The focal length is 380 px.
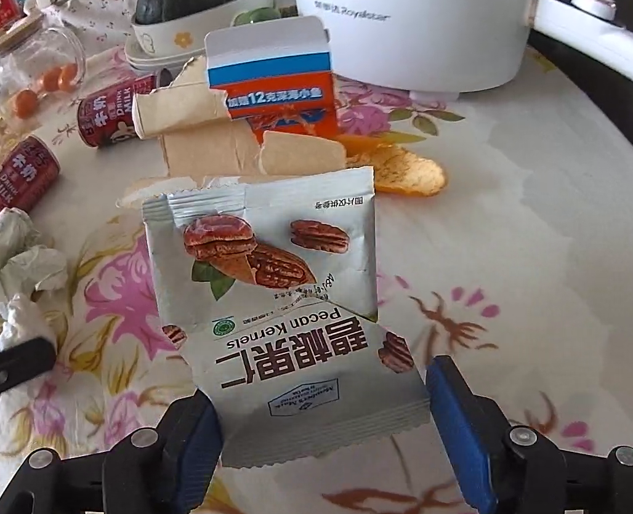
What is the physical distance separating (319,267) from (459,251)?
0.119 metres

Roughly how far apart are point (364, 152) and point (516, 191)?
102 millimetres

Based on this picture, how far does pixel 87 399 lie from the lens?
0.168m

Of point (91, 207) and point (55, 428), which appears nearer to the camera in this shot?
point (55, 428)

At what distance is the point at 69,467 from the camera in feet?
0.211

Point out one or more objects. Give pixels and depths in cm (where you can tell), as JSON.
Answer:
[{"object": "glass jar", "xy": [37, 74]}, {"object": "squash", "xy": [197, 0], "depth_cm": 28.8}]

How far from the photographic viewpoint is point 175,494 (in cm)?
6.0

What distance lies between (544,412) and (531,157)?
0.179 meters

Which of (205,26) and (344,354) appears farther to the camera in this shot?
(205,26)

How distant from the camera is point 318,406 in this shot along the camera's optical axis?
0.098 metres

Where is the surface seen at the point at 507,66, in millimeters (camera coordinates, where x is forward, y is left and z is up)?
(258, -156, 161)

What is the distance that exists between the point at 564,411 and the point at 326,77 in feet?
0.670

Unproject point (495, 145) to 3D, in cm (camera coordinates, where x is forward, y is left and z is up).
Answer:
(24.5, -12.9, 8.2)

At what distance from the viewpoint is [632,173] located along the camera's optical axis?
21.9cm

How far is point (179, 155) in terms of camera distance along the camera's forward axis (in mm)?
248

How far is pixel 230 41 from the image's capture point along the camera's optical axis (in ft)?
0.558

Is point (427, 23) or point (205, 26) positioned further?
point (205, 26)

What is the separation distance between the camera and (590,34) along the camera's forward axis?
182 millimetres
